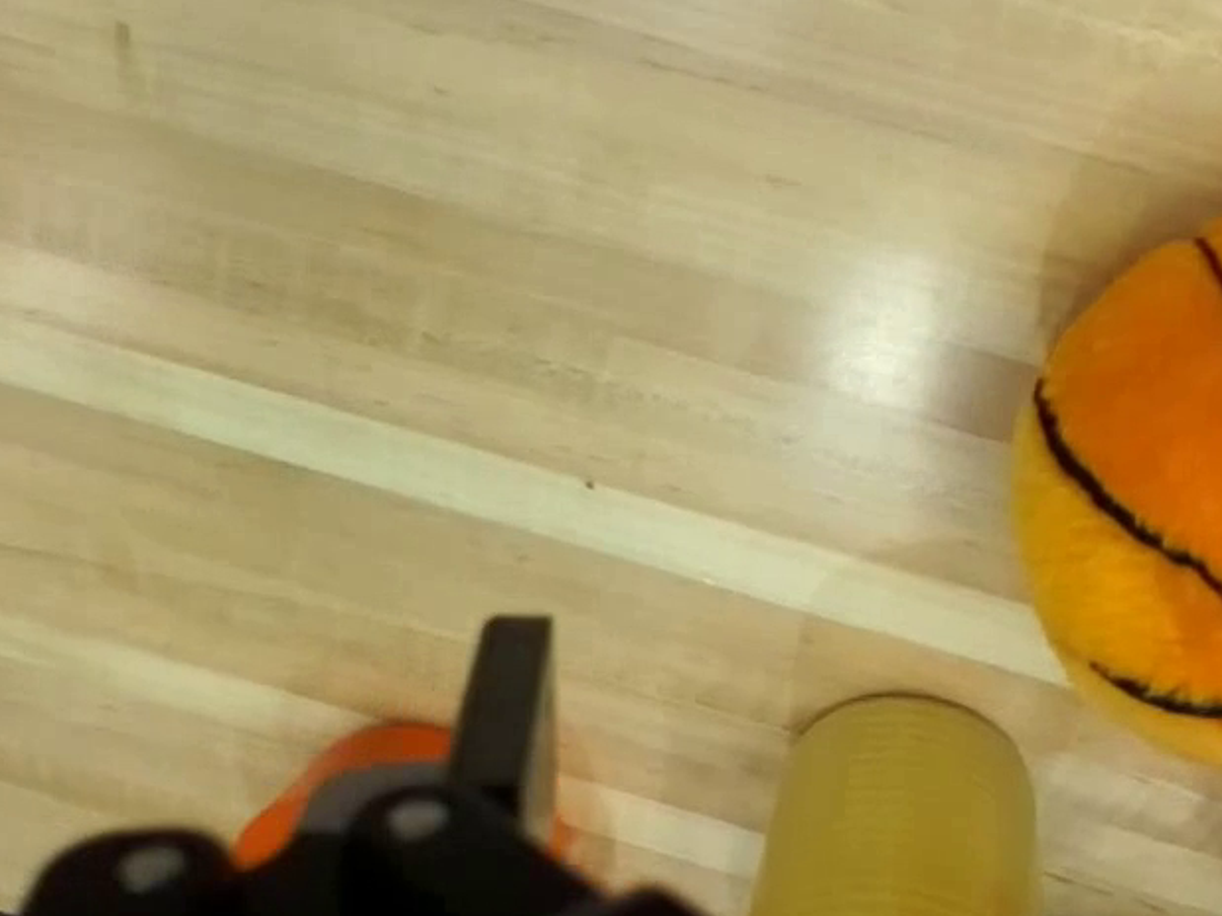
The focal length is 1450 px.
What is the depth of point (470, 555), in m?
0.467
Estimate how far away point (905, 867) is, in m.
0.400
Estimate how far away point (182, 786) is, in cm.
57.4
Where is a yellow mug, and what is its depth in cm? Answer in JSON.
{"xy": [893, 905], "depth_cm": 38.9}
